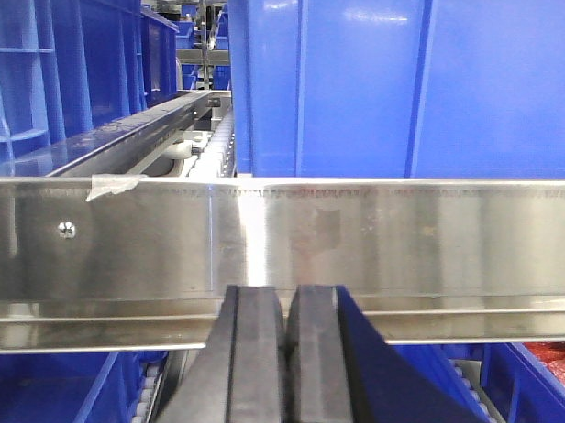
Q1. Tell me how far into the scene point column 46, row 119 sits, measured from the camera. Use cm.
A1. That's 31.5 cm.

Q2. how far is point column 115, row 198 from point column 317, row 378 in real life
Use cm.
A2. About 17.5 cm.

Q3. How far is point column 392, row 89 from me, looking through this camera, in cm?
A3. It's roughly 25.3 cm from the lens.

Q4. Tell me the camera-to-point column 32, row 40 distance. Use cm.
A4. I'd say 29.6 cm.

